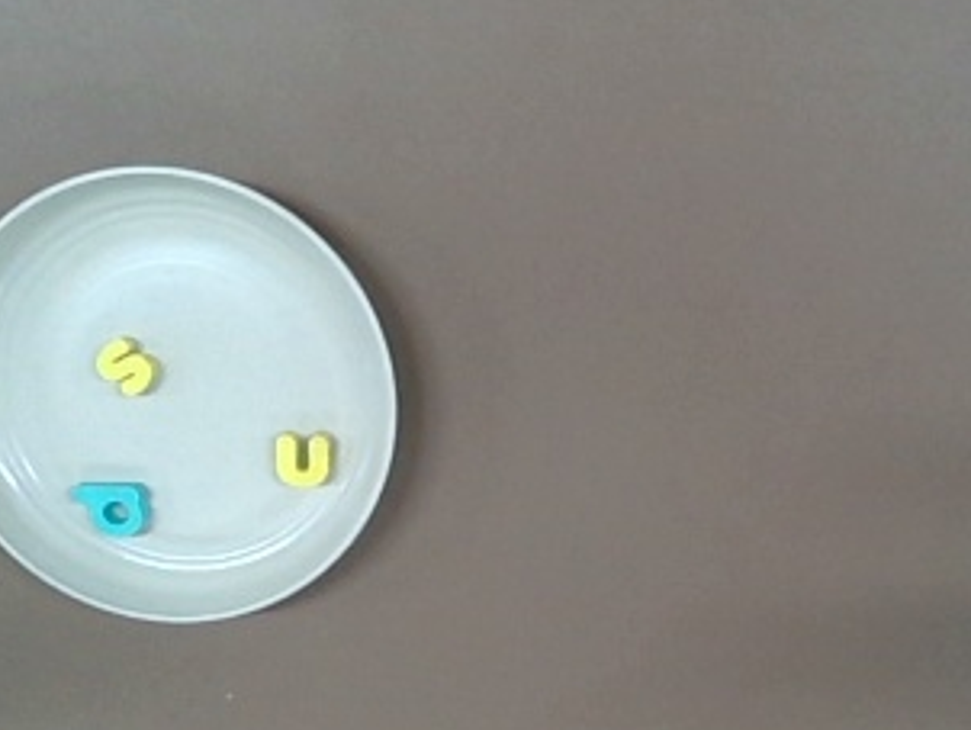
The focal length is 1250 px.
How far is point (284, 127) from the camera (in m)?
0.527
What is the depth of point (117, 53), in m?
0.520
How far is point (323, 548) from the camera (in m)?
0.549
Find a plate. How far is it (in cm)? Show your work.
Pixel: (159, 374)
Opposite edges: (162, 168), (162, 619)
Span in pixels = 619 - 168 = 451 px
Real span ≈ 19.8 cm
Depth = focal length × real span / span in pixels = 1250 × 19.8 / 451 = 54.9 cm
